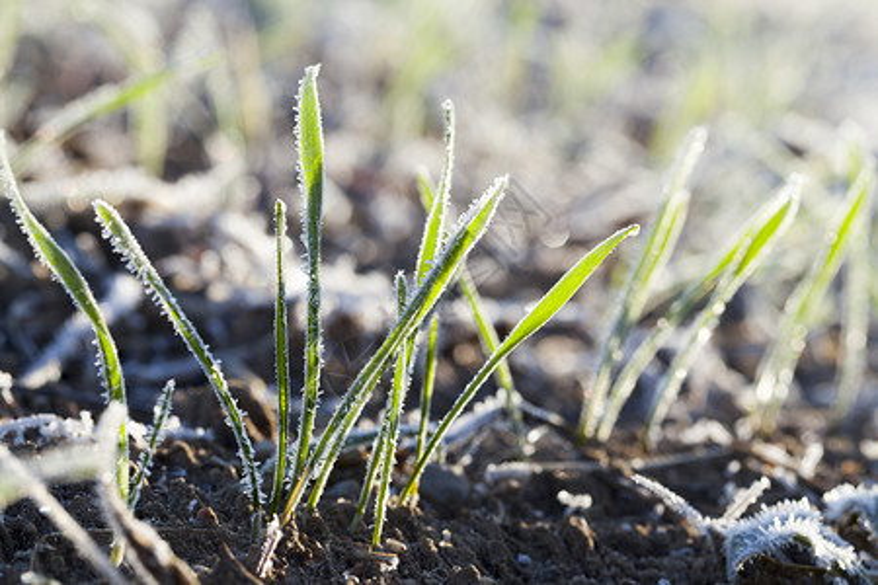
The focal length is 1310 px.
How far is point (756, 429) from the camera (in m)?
0.49
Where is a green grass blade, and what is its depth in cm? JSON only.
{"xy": [313, 250], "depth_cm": 30.1}
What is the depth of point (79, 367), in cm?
44.6
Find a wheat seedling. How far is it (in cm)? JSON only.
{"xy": [640, 277], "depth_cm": 41.0}
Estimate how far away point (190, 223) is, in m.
0.54
